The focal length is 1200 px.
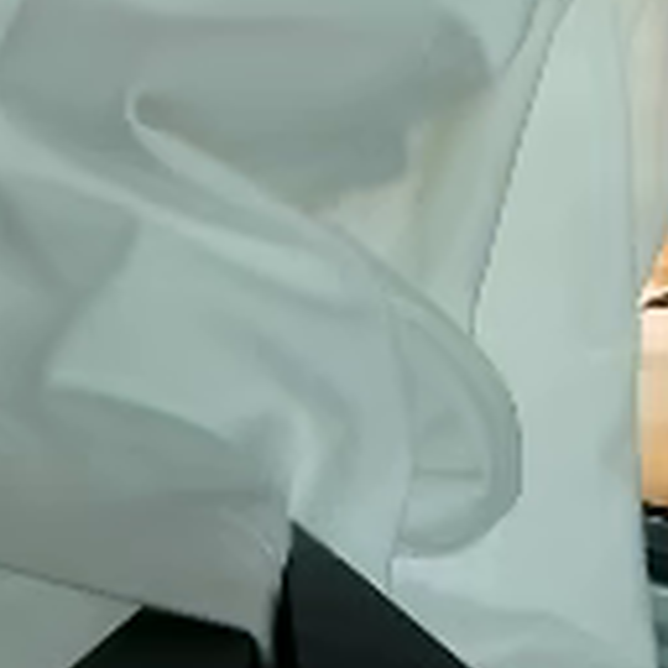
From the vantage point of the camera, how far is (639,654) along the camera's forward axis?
0.405 m

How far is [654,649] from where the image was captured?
0.410 metres

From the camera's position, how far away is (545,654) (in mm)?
398

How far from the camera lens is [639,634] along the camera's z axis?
403 millimetres

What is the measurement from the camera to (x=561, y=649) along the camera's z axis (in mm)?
399
